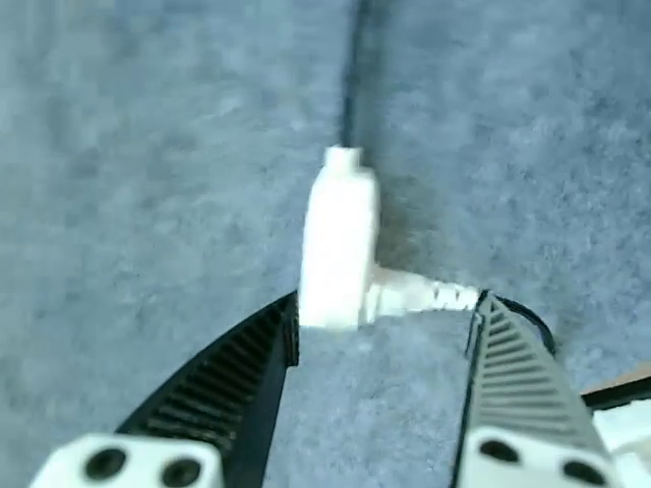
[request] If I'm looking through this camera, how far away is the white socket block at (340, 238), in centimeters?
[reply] 14.8 centimeters
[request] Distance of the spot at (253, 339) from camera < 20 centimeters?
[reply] Yes
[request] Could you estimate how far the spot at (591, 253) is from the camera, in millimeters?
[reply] 171 millimeters
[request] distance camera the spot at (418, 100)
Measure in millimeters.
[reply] 150 millimeters
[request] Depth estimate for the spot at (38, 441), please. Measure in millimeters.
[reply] 228 millimeters
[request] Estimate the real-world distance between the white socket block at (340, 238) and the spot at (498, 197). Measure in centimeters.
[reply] 6.0 centimeters
